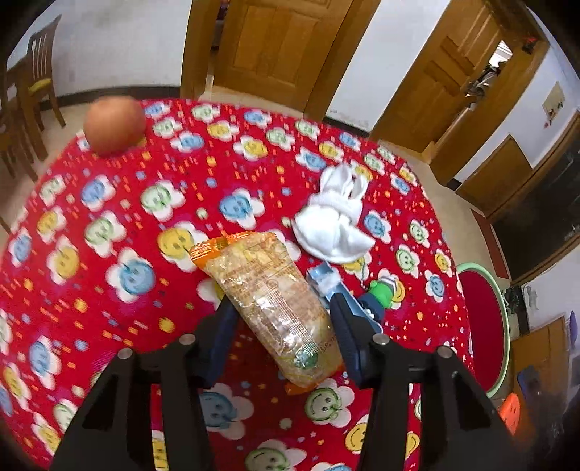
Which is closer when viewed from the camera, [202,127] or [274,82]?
[202,127]

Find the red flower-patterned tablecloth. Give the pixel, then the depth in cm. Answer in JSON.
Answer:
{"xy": [120, 217], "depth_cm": 14.8}

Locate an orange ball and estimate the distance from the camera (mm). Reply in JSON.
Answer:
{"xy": [114, 125], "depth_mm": 153}

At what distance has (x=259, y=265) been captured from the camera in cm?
11.6

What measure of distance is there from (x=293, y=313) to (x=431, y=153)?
2530 mm

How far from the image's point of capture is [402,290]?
19.4 centimetres

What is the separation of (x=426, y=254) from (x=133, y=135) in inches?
14.40

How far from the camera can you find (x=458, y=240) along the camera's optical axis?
131.4 centimetres

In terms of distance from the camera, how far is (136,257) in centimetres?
13.8

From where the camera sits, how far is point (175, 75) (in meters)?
0.999

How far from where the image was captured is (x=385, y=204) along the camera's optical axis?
10.15 inches

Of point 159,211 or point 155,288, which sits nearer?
point 155,288

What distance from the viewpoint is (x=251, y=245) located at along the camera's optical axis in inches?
4.76

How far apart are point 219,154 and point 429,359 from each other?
0.242 meters

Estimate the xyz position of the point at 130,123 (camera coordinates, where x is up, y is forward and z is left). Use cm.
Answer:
(12.3, 16.6, 16.4)

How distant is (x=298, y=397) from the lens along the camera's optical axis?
0.400 ft

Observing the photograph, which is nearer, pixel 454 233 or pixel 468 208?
pixel 454 233

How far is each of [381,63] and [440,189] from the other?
1.232 metres

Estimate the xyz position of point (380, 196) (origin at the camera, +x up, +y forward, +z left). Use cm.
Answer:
(5.5, 26.2, -11.8)
